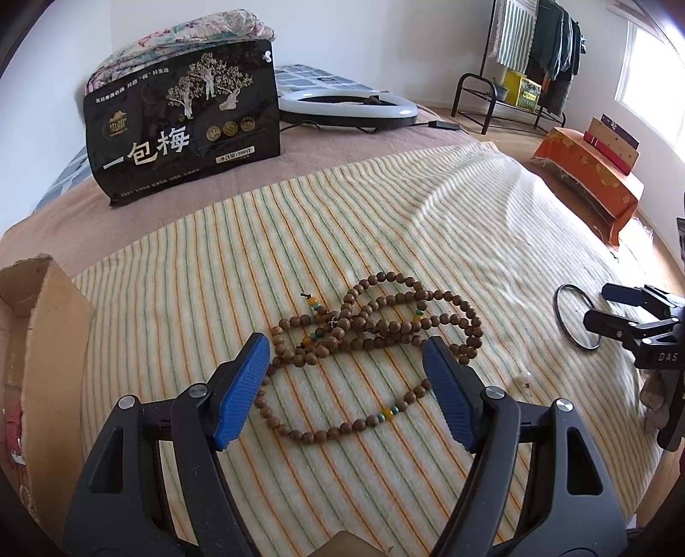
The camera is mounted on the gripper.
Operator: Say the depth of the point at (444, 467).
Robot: Approximately 10 cm.
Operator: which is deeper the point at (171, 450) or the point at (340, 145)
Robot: The point at (340, 145).
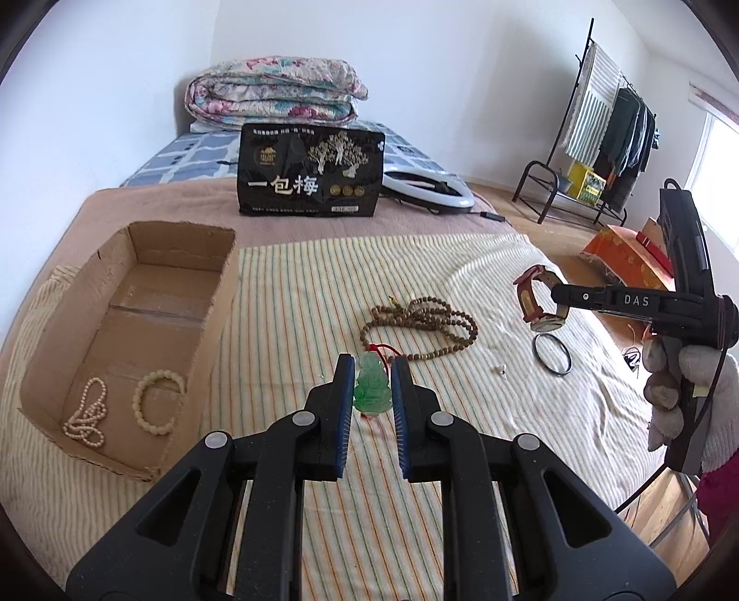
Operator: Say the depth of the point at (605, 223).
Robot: Approximately 231 cm.
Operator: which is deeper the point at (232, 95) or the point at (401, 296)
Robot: The point at (232, 95).
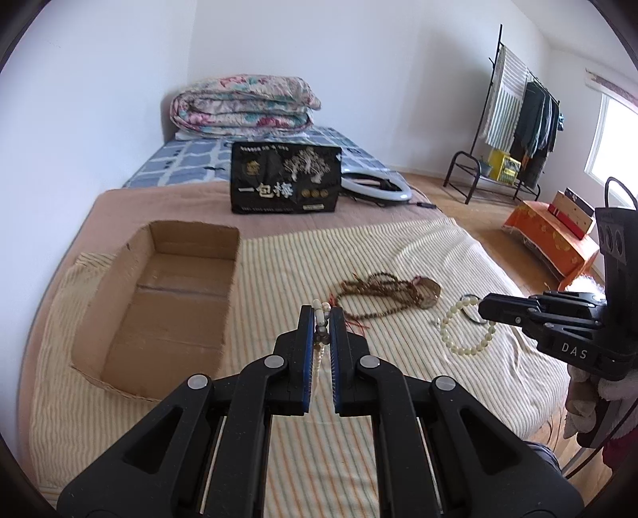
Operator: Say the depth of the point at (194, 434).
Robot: Approximately 4 cm.
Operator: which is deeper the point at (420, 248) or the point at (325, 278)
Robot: The point at (420, 248).
